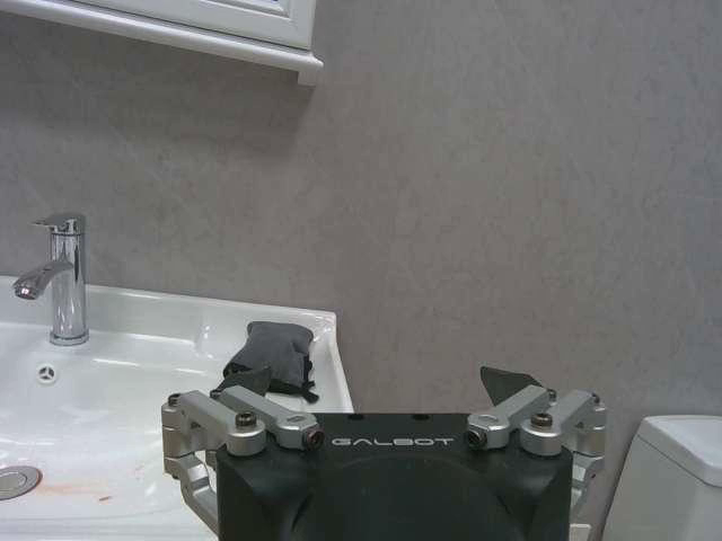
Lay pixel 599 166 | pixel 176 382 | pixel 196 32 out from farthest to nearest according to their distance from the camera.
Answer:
1. pixel 599 166
2. pixel 176 382
3. pixel 196 32

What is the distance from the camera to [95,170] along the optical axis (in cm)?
66.9

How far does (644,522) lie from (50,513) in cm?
100.8

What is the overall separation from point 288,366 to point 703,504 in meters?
0.77

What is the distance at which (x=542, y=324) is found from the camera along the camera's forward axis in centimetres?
84.0

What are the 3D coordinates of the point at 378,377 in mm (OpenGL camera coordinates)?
(45, -192, -821)

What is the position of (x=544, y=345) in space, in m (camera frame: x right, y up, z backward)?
(0.369, -0.138, -0.851)

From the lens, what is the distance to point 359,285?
774 mm

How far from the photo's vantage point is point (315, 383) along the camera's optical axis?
60.1cm

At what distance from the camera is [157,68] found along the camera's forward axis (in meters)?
0.65

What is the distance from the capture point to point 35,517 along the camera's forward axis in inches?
19.57

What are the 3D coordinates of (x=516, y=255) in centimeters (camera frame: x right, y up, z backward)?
(29.5, 3.4, -80.1)

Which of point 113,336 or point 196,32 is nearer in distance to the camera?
point 196,32

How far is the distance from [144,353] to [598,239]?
31.76 inches

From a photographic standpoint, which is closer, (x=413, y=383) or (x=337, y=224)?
(x=337, y=224)

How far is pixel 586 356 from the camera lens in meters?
0.87

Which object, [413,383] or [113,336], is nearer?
[113,336]

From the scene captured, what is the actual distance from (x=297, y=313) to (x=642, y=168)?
2.218ft

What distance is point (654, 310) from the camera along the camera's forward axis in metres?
0.86

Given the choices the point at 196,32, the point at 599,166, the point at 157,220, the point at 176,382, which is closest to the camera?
the point at 196,32

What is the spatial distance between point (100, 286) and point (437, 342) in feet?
1.91

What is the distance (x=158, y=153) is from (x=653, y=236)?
35.08 inches

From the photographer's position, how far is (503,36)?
0.71 m
